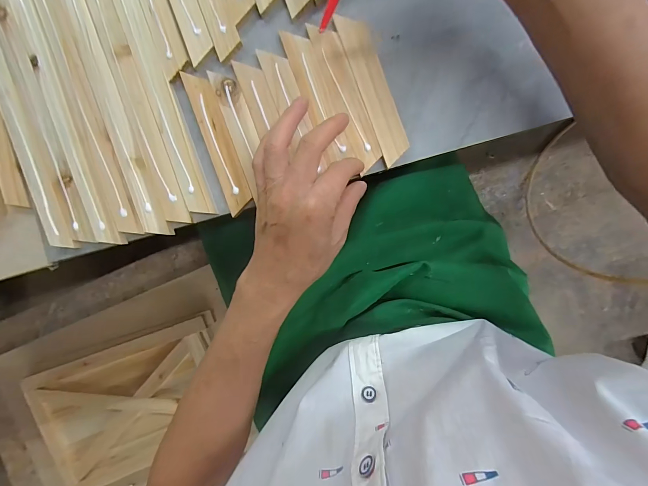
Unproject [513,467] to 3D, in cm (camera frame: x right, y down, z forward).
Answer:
(8.9, 10.6, 15.3)

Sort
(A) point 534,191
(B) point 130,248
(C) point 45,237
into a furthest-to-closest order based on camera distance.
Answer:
(B) point 130,248 > (A) point 534,191 > (C) point 45,237

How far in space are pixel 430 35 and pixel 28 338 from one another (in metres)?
0.858

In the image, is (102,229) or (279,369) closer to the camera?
(102,229)

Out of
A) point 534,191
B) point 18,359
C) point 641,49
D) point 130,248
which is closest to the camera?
point 641,49

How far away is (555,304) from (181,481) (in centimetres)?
104.9

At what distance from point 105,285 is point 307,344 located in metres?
0.478

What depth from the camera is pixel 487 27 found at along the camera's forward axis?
0.286 meters

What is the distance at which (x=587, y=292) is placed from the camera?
0.873 m

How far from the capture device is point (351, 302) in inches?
14.64

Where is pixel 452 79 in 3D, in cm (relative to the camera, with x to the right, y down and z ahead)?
(11.8, -14.9, 29.6)

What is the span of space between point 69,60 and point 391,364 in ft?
1.379

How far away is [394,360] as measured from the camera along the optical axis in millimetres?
276

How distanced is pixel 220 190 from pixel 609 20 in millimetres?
309

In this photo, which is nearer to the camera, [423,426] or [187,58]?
[423,426]

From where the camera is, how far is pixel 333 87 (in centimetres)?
29.7

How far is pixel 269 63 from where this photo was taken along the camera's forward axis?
0.985 feet

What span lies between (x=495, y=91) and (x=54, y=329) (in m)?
0.828

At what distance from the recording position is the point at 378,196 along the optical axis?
1.226 feet

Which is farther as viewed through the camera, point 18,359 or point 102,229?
point 18,359

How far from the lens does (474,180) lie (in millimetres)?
950

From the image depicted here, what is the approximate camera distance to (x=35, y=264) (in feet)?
1.164

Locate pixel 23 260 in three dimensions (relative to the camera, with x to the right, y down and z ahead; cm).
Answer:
(-32.4, 1.9, 35.0)
